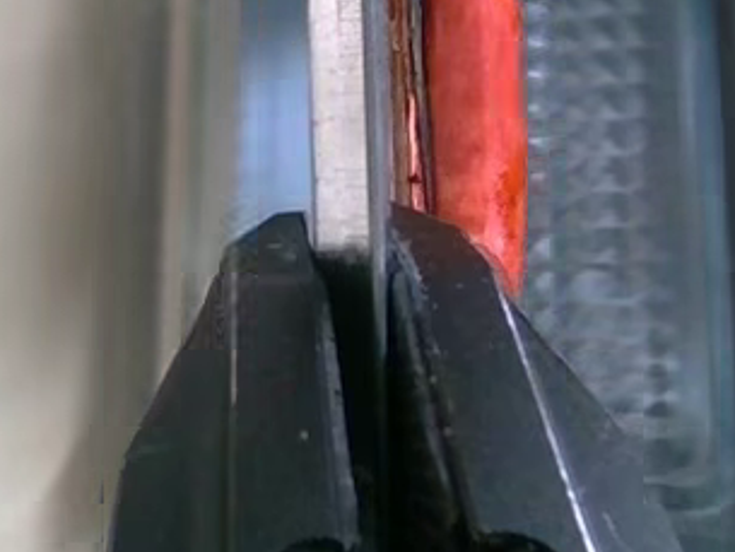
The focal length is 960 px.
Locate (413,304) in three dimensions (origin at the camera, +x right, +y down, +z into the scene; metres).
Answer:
(0.003, 0.002, 0.072)

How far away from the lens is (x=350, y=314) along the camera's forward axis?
0.08 m

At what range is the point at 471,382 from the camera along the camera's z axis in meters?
0.07

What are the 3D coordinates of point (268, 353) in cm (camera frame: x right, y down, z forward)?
(-0.7, 0.5, 6.8)

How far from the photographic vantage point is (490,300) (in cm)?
7.4

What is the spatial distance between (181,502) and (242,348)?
12mm

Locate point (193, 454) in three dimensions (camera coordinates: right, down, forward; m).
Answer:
(-0.011, 0.011, 0.063)

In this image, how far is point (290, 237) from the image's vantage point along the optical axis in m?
0.08

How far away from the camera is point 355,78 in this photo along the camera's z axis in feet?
0.26

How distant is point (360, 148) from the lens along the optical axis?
0.255 feet

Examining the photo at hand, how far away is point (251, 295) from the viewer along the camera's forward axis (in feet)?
0.24

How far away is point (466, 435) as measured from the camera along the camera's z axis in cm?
6.4

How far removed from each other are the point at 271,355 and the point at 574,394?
0.069 feet

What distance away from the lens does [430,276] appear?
0.246ft
